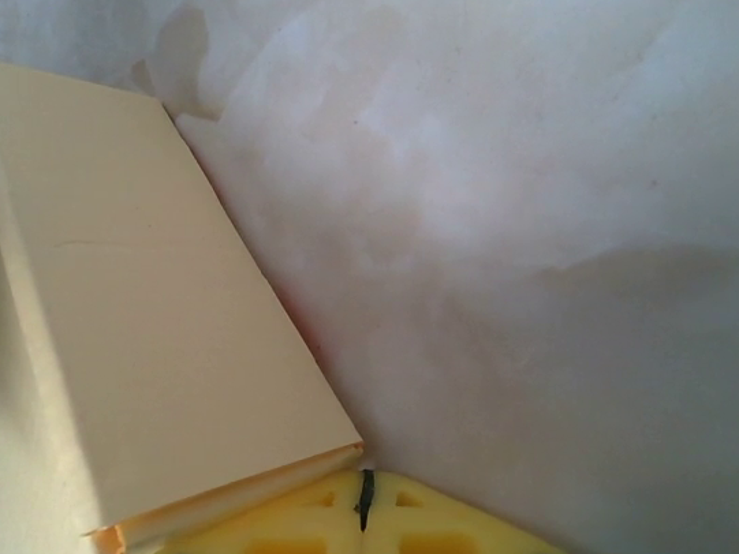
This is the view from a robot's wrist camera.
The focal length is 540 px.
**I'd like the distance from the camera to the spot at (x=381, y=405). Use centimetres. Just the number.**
8.9

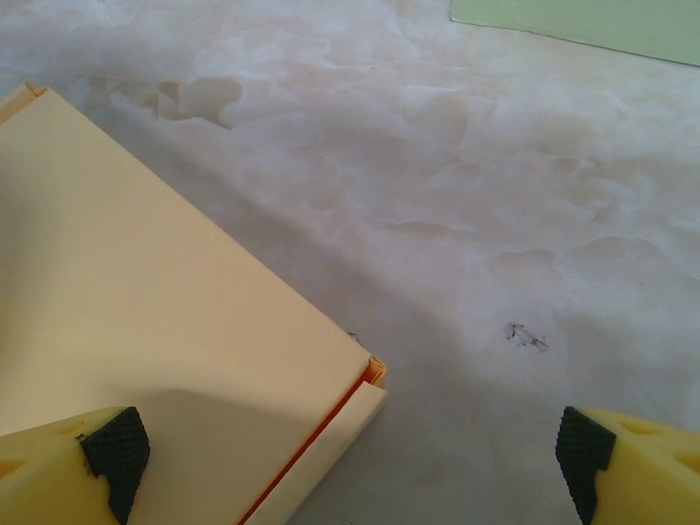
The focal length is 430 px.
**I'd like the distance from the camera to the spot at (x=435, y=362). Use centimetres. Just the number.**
13.5

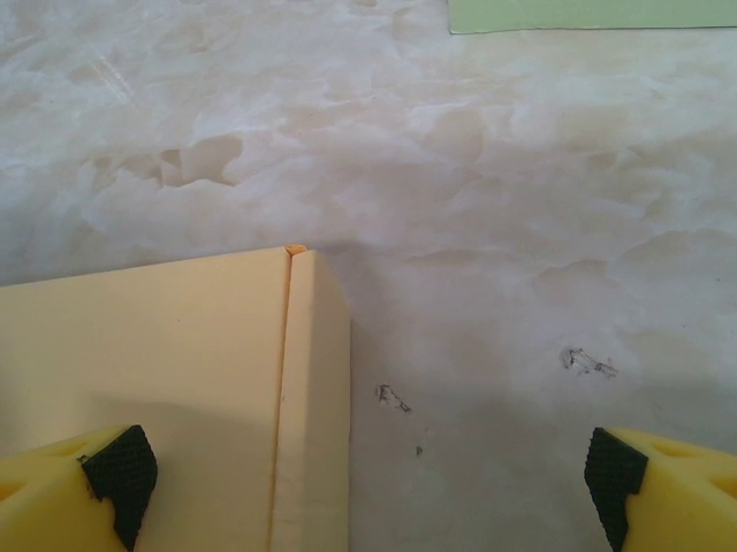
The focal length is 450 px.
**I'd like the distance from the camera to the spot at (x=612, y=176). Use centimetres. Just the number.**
14.3

